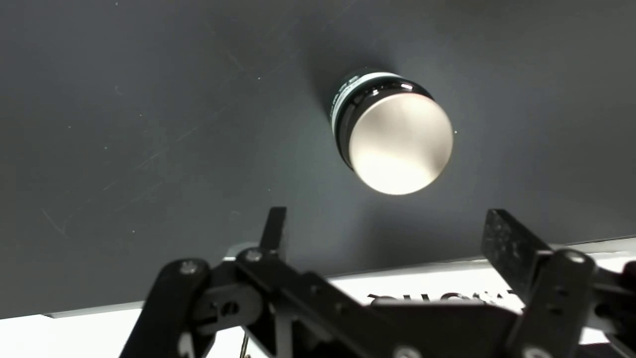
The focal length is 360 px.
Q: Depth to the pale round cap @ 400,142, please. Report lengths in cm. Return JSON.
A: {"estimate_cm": 19}
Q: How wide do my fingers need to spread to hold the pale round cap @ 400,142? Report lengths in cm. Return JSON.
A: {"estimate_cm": 5}
